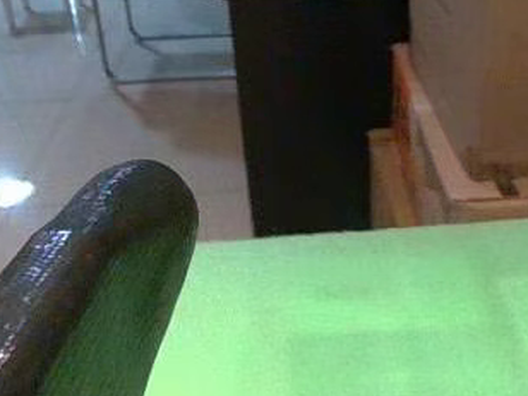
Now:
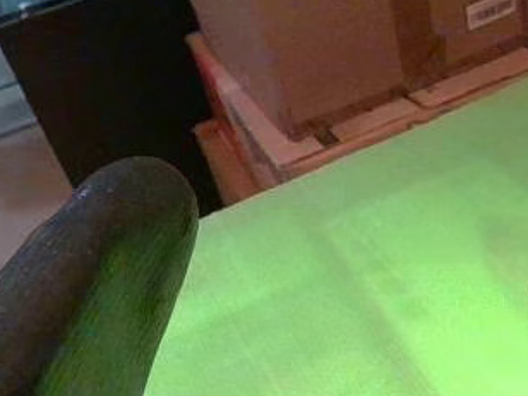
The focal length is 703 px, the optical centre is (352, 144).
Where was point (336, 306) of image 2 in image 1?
[497, 367]
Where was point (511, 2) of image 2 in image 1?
out of view
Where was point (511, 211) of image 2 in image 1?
out of view
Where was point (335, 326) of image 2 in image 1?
[491, 387]
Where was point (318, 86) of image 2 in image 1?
[515, 135]
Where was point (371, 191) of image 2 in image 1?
out of view
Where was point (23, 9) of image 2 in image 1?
out of view
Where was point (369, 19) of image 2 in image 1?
out of view
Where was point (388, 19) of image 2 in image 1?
out of view
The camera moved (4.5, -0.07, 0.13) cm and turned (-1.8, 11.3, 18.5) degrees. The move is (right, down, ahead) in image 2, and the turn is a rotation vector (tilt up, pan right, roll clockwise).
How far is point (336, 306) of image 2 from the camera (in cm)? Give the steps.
In image 1: (497, 367)
Lens distortion: small
Without the rotation = (497, 367) rotated by (1.8, -11.3, -18.5) degrees = (415, 304)
Parallax in x = 415 − 336 = 79 px
Pixels from centre = 415 − 352 = 63 px
Depth = (focal length × move right − pixels from centre × move ahead) ÷ parallax = (703 × 4.5 − 63 × 0.13) ÷ 79 = (3163.5 − 8.19) ÷ 79 = 3155.31 ÷ 79 = 39.9 cm
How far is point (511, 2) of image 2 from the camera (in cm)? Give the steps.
In image 1: out of view, so can't triangulate
Estimated depth ≈ 77.3 cm
